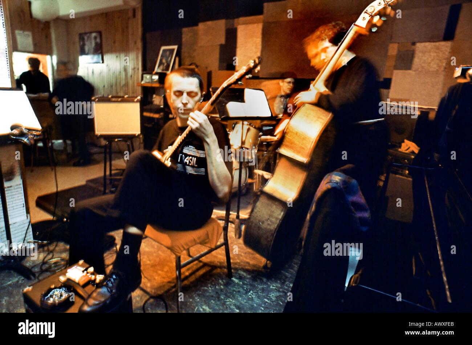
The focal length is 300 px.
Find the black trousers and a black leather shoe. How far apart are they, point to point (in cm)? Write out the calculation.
Black trousers: pixel (137, 208), depth ≈ 124.4 cm
Black leather shoe: pixel (111, 292), depth ≈ 117.7 cm
Gap across the image ≈ 32.8 cm
Depth gap = 124.4 − 117.7 = 6.7 cm
Distance = √(gap across the image² + depth gap²) = √(32.8² + 6.7²) = 33.5 cm
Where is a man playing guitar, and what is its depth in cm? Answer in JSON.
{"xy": [154, 193], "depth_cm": 127.9}
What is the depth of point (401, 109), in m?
1.18
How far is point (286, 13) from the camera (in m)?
1.30
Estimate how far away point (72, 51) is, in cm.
171.5
